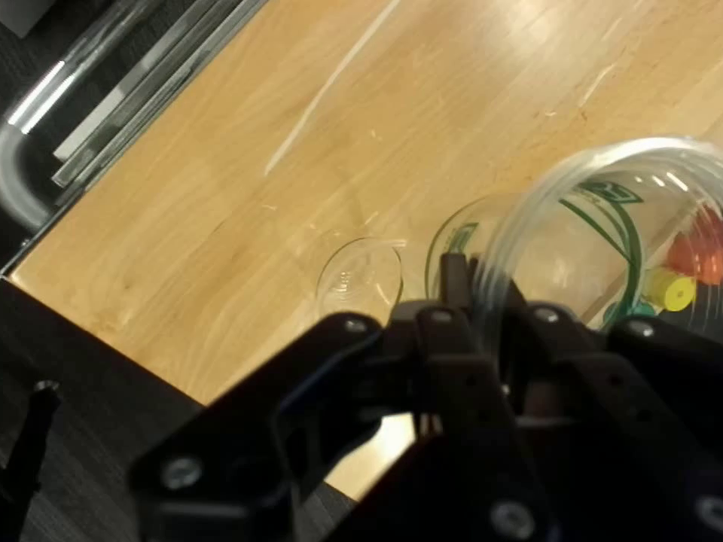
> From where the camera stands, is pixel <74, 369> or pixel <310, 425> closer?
Pixel <310, 425>.
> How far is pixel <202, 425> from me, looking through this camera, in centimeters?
9.0 cm.
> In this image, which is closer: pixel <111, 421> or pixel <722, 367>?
Pixel <722, 367>.
